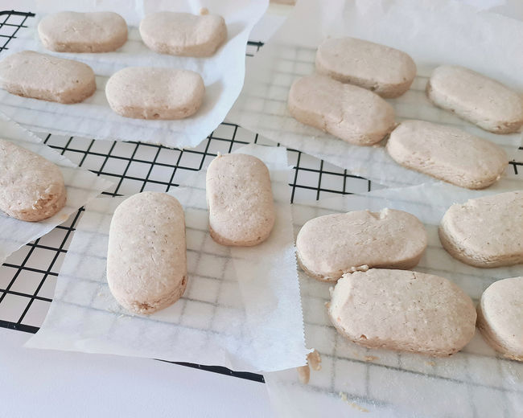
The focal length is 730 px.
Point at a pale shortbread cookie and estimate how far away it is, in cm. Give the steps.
Location: (403, 312)
Opposite edges: (331, 301), (474, 323)
Apparent span = √((474 − 331)² + (323 − 301)²) = 145 px
Physical span ≈ 7.1 cm
Depth = focal length × physical span ÷ apparent span = 730 × 7.1 ÷ 145 = 35.7 cm
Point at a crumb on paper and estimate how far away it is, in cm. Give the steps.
Location: (352, 403)
Opposite edges: (339, 395), (368, 411)
Apparent span = √((368 − 339)² + (411 − 395)²) = 33 px
Physical span ≈ 1.6 cm
Depth = focal length × physical span ÷ apparent span = 730 × 1.6 ÷ 33 = 35.4 cm
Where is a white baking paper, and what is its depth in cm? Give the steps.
Location: (210, 305)
Opposite edges: (51, 307), (297, 280)
Apparent span = √((297 − 51)² + (307 − 280)²) = 247 px
Physical span ≈ 12.6 cm
Depth = focal length × physical span ÷ apparent span = 730 × 12.6 ÷ 247 = 37.2 cm
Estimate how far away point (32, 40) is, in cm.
51.5
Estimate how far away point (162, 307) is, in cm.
37.1
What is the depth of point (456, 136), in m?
0.440
